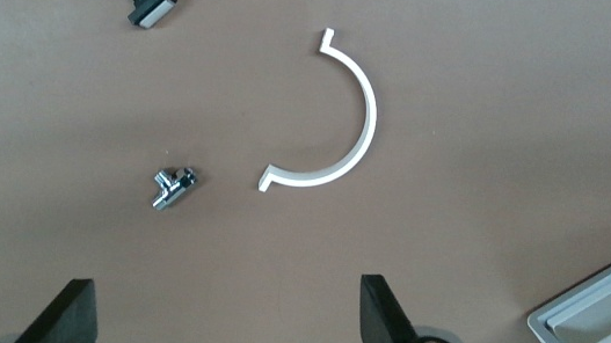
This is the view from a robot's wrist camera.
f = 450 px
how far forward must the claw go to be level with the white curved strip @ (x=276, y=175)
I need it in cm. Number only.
34.7

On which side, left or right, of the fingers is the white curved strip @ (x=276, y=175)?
right

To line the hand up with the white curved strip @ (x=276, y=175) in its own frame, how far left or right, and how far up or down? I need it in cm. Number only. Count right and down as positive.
(3.0, 3.4)

